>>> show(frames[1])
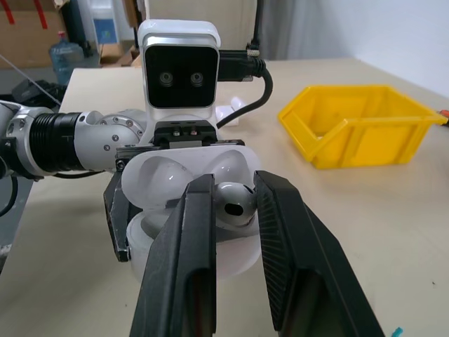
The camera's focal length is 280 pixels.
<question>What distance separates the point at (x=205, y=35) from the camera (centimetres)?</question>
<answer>15.0</answer>
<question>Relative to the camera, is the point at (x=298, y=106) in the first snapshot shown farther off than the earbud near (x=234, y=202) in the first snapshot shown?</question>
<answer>Yes.</answer>
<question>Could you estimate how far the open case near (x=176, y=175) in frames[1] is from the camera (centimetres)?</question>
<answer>12.8</answer>
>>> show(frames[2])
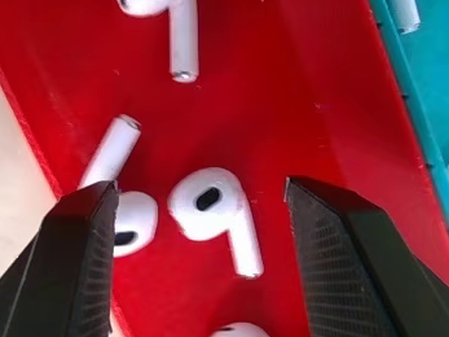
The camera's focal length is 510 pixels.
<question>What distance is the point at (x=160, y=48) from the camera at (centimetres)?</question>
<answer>12.5</answer>
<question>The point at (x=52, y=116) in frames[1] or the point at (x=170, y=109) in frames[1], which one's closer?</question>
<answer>point at (x=170, y=109) in frames[1]</answer>
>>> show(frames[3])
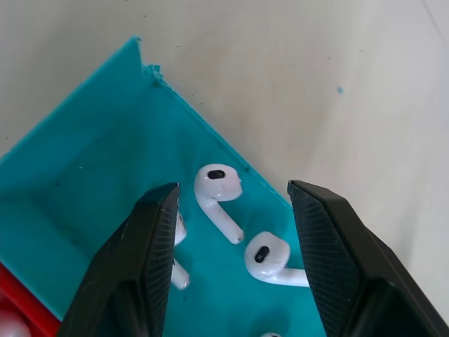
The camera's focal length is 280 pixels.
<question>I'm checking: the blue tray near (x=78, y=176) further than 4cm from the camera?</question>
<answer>Yes.</answer>
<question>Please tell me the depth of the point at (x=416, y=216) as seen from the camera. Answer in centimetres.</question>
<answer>12.4</answer>
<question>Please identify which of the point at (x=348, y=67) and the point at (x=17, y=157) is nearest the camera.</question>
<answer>point at (x=17, y=157)</answer>
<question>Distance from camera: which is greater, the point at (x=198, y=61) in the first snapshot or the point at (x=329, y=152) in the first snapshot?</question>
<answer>point at (x=329, y=152) in the first snapshot</answer>
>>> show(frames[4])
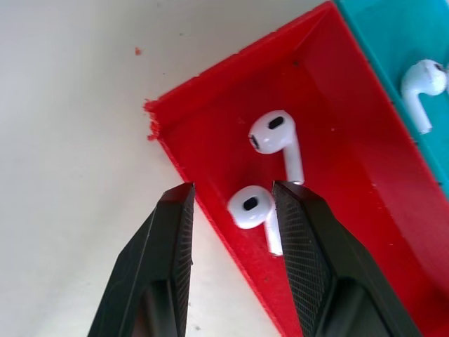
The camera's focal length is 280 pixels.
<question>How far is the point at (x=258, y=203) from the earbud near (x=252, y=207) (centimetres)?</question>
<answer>0.3</answer>
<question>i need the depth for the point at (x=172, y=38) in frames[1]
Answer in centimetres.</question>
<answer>14.0</answer>
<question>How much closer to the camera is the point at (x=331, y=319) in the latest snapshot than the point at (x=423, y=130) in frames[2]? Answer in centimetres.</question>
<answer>5.3</answer>
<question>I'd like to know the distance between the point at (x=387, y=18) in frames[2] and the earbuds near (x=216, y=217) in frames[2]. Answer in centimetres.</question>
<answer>5.7</answer>
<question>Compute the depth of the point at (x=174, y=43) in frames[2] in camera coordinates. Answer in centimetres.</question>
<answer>12.0</answer>
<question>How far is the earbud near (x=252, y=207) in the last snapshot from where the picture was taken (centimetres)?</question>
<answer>10.7</answer>
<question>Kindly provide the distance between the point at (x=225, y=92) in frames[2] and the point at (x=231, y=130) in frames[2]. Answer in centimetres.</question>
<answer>1.0</answer>
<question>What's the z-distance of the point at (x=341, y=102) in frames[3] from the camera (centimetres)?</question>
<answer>12.7</answer>
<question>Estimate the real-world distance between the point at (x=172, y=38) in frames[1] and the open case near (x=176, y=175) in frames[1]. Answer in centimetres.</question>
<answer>7.0</answer>
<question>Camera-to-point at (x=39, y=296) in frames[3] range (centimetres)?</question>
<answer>7.3</answer>
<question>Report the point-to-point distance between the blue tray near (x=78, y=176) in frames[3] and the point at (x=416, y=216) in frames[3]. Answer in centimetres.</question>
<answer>14.5</answer>
